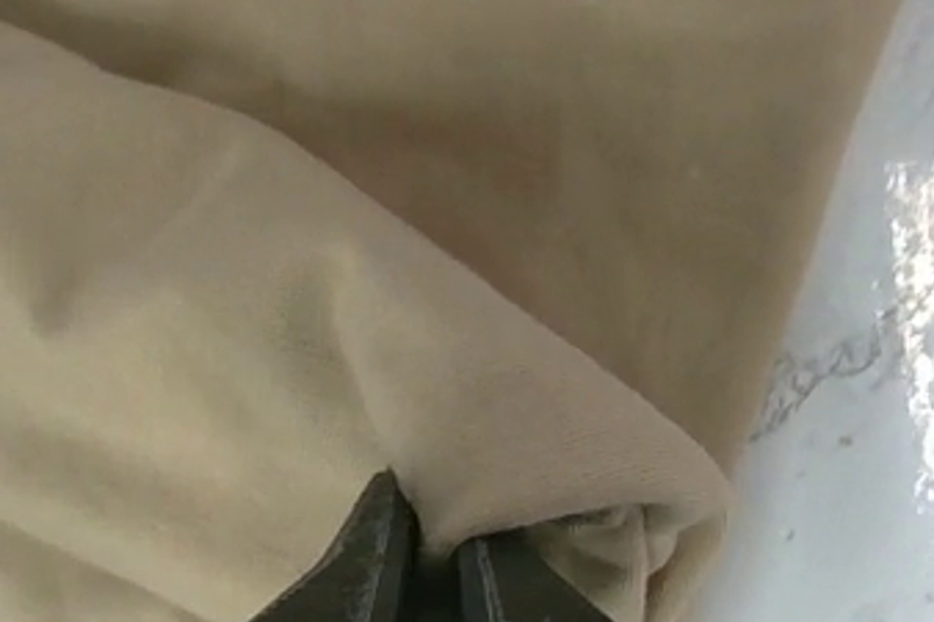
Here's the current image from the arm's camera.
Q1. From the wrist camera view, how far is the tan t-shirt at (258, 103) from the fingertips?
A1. 8.5 centimeters

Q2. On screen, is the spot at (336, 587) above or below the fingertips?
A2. below

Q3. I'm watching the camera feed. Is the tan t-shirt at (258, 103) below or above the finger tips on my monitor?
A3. above

